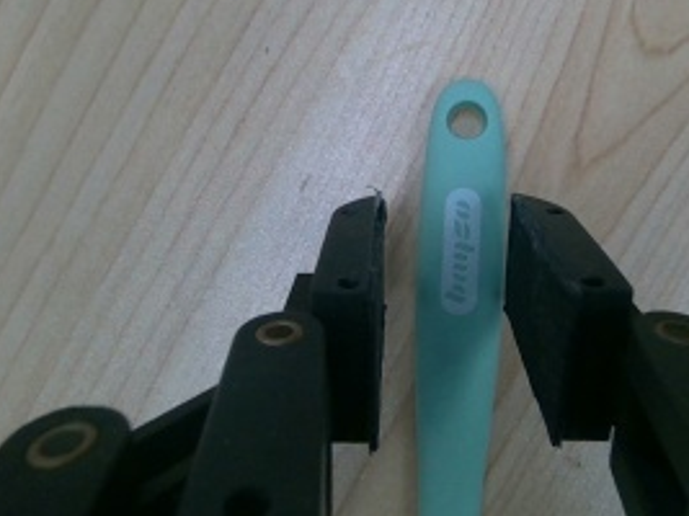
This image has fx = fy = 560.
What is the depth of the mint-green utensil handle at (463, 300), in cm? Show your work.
Actual size ≈ 1.4 cm
Opposite edges: (416, 299), (501, 302)
Size in the image = √((501 − 416)² + (302 − 299)²) = 85 px
Depth = focal length × actual size ÷ size in the image = 560 × 1.4 ÷ 85 = 9.2 cm
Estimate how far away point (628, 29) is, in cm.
11.6
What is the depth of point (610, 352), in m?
0.072
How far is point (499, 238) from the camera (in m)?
0.095
